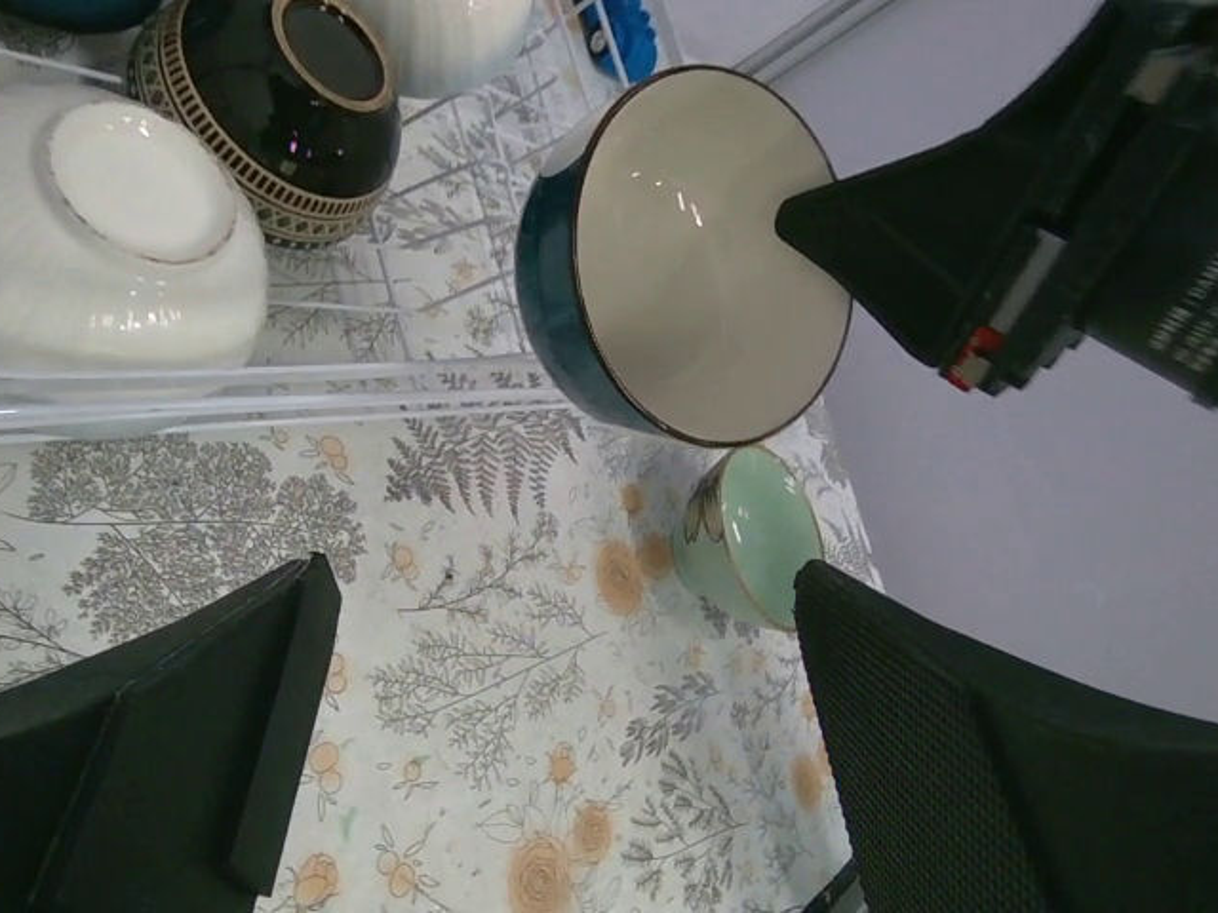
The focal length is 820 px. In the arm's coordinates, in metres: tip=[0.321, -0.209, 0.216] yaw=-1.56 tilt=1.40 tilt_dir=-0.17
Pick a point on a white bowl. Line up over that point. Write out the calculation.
White bowl: at (82, 246)
Spot straight below the gripper: (135, 701)
Error right in the picture ~ -0.070 m
Error up in the picture ~ 0.105 m
Picture right, in the arm's axes = (cos(yaw), sin(yaw)) = (cos(-1.56), sin(-1.56)) = (0.011, -1.000)
Picture up, in the arm's axes = (-sin(yaw), cos(yaw)) = (1.000, 0.011)
Move = error right * picture right + error up * picture up = -0.070 * (0.011, -1.000) + 0.105 * (1.000, 0.011) = (0.104, 0.071) m
Goal = tip + move = (0.321, -0.209) + (0.104, 0.071) = (0.425, -0.138) m
Length of the move = sqrt(0.104**2 + 0.071**2) = 0.126 m
Already lined up (within 0.02 m)? 0.126 >= 0.02, so no
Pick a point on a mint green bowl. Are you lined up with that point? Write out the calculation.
Mint green bowl: at (766, 514)
Spot straight below the gripper: (135, 701)
Error right in the picture ~ 0.348 m
Error up in the picture ~ 0.157 m
Picture right, in the arm's axes = (cos(yaw), sin(yaw)) = (cos(-1.56), sin(-1.56)) = (0.011, -1.000)
Picture up, in the arm's axes = (-sin(yaw), cos(yaw)) = (1.000, 0.011)
Move = error right * picture right + error up * picture up = 0.348 * (0.011, -1.000) + 0.157 * (1.000, 0.011) = (0.161, -0.346) m
Goal = tip + move = (0.321, -0.209) + (0.161, -0.346) = (0.482, -0.555) m
Length of the move = sqrt(0.161**2 + (-0.346)**2) = 0.382 m
Lined up (within 0.02 m)? 0.382 >= 0.02, so no
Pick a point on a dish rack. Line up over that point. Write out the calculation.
Dish rack: at (385, 343)
Spot straight below the gripper: (135, 701)
Error right in the picture ~ 0.079 m
Error up in the picture ~ 0.184 m
Picture right, in the arm's axes = (cos(yaw), sin(yaw)) = (cos(-1.56), sin(-1.56)) = (0.011, -1.000)
Picture up, in the arm's axes = (-sin(yaw), cos(yaw)) = (1.000, 0.011)
Move = error right * picture right + error up * picture up = 0.079 * (0.011, -1.000) + 0.184 * (1.000, 0.011) = (0.185, -0.077) m
Goal = tip + move = (0.321, -0.209) + (0.185, -0.077) = (0.506, -0.286) m
Length of the move = sqrt(0.185**2 + (-0.077)**2) = 0.200 m
Already lined up (within 0.02 m)? 0.200 >= 0.02, so no
